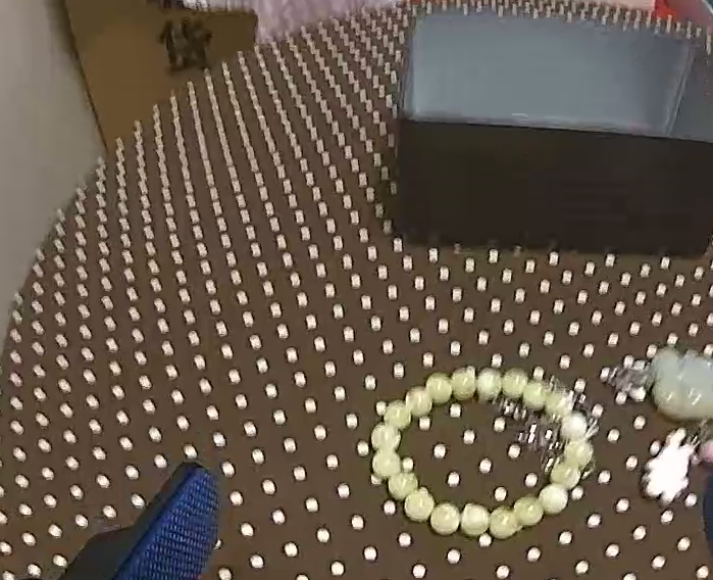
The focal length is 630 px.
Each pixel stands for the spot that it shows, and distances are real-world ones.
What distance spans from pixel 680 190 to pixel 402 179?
0.117 metres

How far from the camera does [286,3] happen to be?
2.736ft

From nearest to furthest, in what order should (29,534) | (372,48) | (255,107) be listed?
(29,534) < (255,107) < (372,48)

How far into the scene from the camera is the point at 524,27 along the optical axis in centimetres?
27.9

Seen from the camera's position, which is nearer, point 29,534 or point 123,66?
point 29,534

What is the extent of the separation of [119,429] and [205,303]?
6.7 cm

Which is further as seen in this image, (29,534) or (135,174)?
(135,174)

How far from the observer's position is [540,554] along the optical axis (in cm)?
19.0

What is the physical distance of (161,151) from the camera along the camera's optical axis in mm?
343

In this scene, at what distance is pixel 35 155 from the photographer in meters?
0.957

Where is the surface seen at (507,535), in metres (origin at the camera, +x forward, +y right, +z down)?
(0.191, 0.047, 0.080)

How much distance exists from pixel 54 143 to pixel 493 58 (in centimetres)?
97.8

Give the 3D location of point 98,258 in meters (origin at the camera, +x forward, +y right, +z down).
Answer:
(0.291, -0.127, -0.015)

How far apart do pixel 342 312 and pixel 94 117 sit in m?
1.066

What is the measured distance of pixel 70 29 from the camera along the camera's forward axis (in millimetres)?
989

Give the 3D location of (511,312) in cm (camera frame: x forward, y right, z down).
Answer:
(25.4, 6.3, 0.9)

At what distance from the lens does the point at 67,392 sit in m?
0.243

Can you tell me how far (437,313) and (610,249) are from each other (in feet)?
0.287

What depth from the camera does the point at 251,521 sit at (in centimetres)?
20.5

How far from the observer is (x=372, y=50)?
40.3cm

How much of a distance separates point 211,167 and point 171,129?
5.2 centimetres

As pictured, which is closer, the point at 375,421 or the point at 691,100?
the point at 375,421

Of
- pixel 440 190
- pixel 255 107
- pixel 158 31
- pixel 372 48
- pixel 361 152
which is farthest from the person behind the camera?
pixel 158 31
